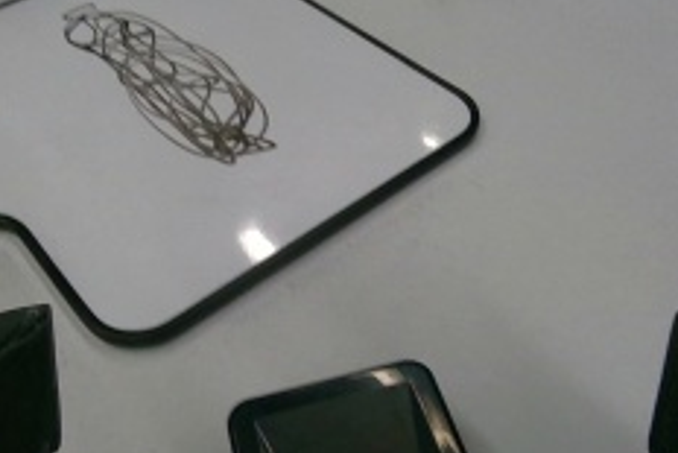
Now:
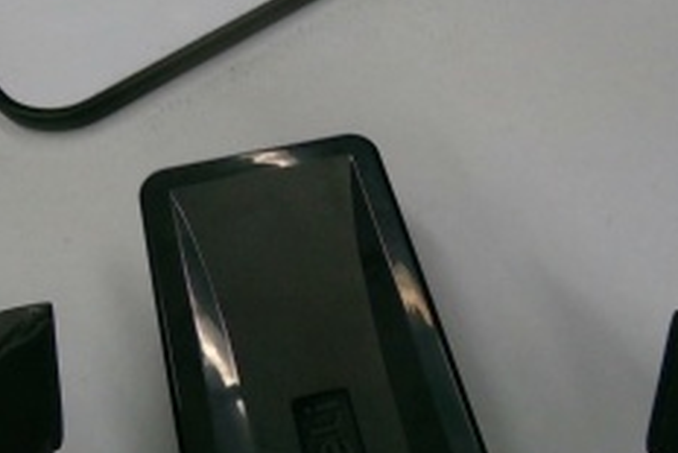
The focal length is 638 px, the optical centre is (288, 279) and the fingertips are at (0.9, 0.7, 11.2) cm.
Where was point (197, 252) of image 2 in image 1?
out of view
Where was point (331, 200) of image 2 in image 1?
[396, 424]
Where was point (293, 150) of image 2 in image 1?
[359, 377]
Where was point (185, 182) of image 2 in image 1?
[267, 412]
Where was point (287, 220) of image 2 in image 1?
[358, 445]
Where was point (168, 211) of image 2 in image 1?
[254, 440]
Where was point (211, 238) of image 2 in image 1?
out of view
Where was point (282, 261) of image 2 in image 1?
out of view
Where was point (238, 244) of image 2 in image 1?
out of view
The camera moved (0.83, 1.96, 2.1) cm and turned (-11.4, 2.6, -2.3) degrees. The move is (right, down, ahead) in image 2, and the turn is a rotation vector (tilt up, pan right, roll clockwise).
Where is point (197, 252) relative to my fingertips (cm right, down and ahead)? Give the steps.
Same point in image 1: out of view, so can't triangulate
Depth ≈ 11.9 cm
Right of the camera = (x - centre x) * depth / focal length = (197 - 288) * 11.9 / 638 = -1.7 cm
Down from the camera = (y - centre y) * depth / focal length = (252 - 279) * 11.9 / 638 = -0.5 cm
Offset = (right, down, depth) - fingertips = (-1.7, -0.5, 11.9) - (0.9, 0.7, 11.2) = (-2.6, -1.2, 0.7) cm
Between the fingers? maybe
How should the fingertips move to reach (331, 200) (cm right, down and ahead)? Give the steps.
Same point in image 1: (396, 424)
Lens distortion: small
With the camera's turn undone = (396, 424) rotated by (11.4, -2.6, 2.3) degrees = (361, 298)
Parallax in y = 298 - 200 = 98 px
Pixels from centre = 298 - 279 = 19 px
Depth = (focal length * move down - pixels from centre * move ahead) / parallax = (638 * 1.96 - 19 * 2.1) / 98 = (1250.48 - 39.9) / 98 = 1210.58 / 98 = 12.4 cm
Right of the camera = (x - centre x) * depth / focal length = (331 - 288) * 12.4 / 638 = 0.8 cm
Down from the camera = (y - centre y) * depth / focal length = (200 - 279) * 12.4 / 638 = -1.5 cm
Offset = (right, down, depth) - fingertips = (0.8, -1.5, 12.4) - (0.9, 0.7, 11.2) = (-0.1, -2.2, 1.2) cm
Between the fingers? no
